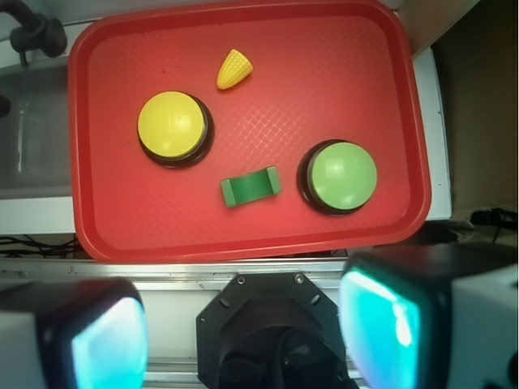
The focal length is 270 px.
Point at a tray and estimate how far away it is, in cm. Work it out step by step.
Pixel: (96, 234)
Edge pixels: (70, 146), (419, 113)
Size in pixels = √((419 - 70)² + (146 - 113)²) = 351 px
Physical size ≈ 40.5 cm
Depth = focal length · physical size / size in pixels = 270 · 40.5 / 351 = 31.2 cm
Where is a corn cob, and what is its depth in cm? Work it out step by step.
Pixel: (234, 70)
Edge pixels: (216, 85), (245, 57)
Size in pixels = √((245 - 216)² + (85 - 57)²) = 40 px
Physical size ≈ 4.4 cm
Depth = focal length · physical size / size in pixels = 270 · 4.4 / 40 = 29.7 cm
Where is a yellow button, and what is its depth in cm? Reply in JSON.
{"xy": [170, 125], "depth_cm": 27.9}
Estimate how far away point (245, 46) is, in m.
0.31
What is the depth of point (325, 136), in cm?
31.0
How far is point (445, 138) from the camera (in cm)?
31.9
